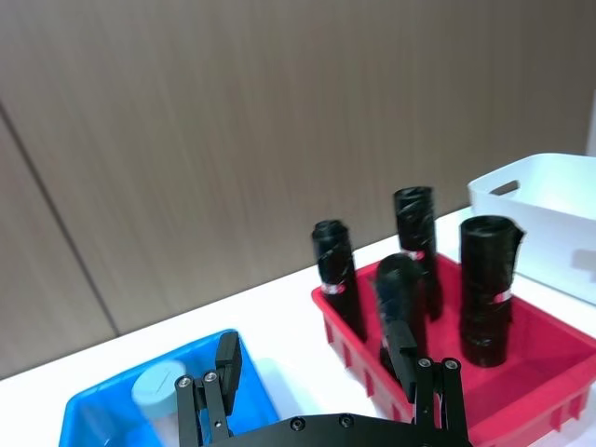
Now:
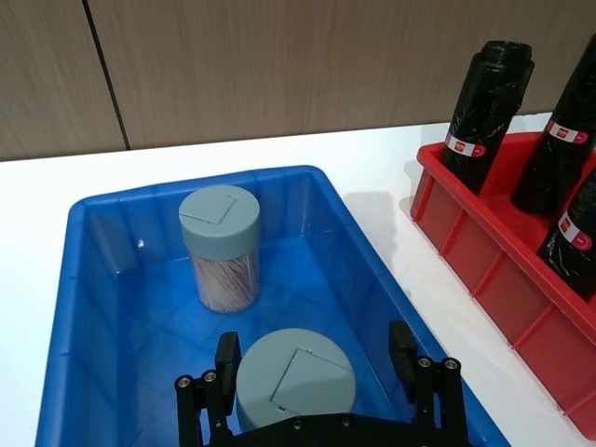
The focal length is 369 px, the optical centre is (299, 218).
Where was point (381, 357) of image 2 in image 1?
out of view
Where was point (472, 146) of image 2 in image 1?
[335, 286]
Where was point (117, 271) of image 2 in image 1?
[105, 441]
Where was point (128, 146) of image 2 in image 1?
[117, 334]
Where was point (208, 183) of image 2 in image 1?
[158, 361]
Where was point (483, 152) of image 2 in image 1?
[344, 287]
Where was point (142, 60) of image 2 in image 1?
[117, 274]
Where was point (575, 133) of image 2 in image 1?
[415, 253]
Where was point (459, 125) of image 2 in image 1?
[322, 275]
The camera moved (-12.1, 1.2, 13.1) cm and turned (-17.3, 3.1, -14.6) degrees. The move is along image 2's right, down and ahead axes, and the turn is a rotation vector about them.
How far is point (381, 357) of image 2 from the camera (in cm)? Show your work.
Same point in image 1: out of view, so can't triangulate
Depth ≈ 22.2 cm
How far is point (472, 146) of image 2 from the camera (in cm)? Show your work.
Same point in image 1: (335, 286)
Lens distortion: small
With the camera's turn undone = (335, 286) rotated by (17.3, -3.1, 14.6) degrees = (311, 179)
Shift in x = 311 - 472 = -161 px
Pixels from centre = 311 - 299 = 12 px
Depth = (focal length · move right - pixels from centre · move ahead) / shift = (369 · (-12.1) - 12 · 13.1) / (-161) = (-4464.9 - 157.2) / (-161) = -4622.1 / (-161) = 28.7 cm
